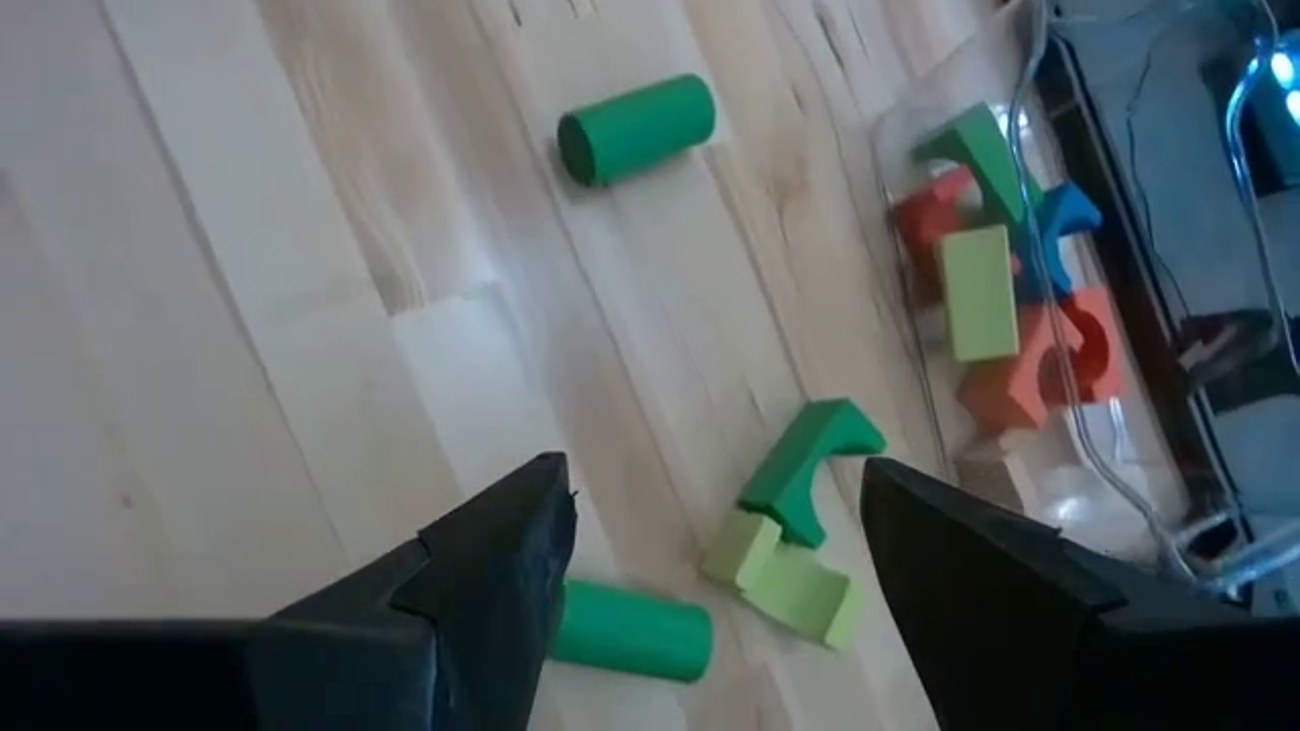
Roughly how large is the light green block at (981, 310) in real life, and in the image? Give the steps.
True span ≈ 6.1 cm
Endpoints: (972, 230), (987, 358)
Apparent span = √((987 - 972)² + (358 - 230)²) = 129 px
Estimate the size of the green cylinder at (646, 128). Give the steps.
True span ≈ 6.6 cm
Endpoints: (561, 157), (713, 106)
Apparent span = √((713 - 561)² + (157 - 106)²) = 160 px
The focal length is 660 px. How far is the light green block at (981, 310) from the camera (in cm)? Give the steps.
Depth = focal length · true span / apparent span = 660 · 6.1 / 129 = 31.2 cm
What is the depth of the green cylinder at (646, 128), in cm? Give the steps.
Depth = focal length · true span / apparent span = 660 · 6.6 / 160 = 27.2 cm
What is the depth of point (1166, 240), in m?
0.402
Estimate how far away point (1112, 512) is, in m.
0.382
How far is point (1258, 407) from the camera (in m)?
0.403
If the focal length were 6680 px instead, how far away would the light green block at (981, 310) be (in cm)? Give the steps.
Depth = focal length · true span / apparent span = 6680 · 6.1 / 129 = 315.9 cm
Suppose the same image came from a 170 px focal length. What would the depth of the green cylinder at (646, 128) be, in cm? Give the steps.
Depth = focal length · true span / apparent span = 170 · 6.6 / 160 = 7.0 cm
